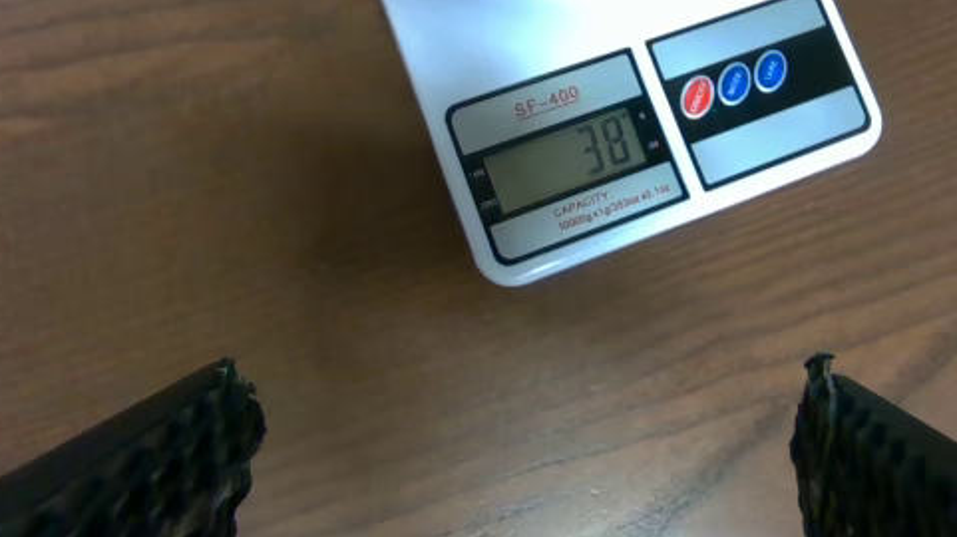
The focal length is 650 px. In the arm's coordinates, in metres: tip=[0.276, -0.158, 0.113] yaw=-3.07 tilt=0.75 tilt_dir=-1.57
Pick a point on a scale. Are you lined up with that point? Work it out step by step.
Scale: pixel (639, 82)
Where the gripper would land if it went straight down: (504, 393)
Gap right in the image ≈ 0.043 m
Gap up in the image ≈ 0.102 m
Image right, in the arm's axes = (cos(yaw), sin(yaw)) = (cos(-3.07), sin(-3.07)) = (-0.997, -0.072)
Image up, in the arm's axes = (-sin(yaw), cos(yaw)) = (0.072, -0.997)
Move = gap right × image right + gap up × image up = 0.043 × (-0.997, -0.072) + 0.102 × (0.072, -0.997) = (-0.036, -0.105) m
Target = tip + move = (0.276, -0.158) + (-0.036, -0.105) = (0.240, -0.263) m
Length of the move = √((-0.036)² + (-0.105)²) = 0.111 m
Lined up (within 0.02 m)? 0.111 ≥ 0.02, so no
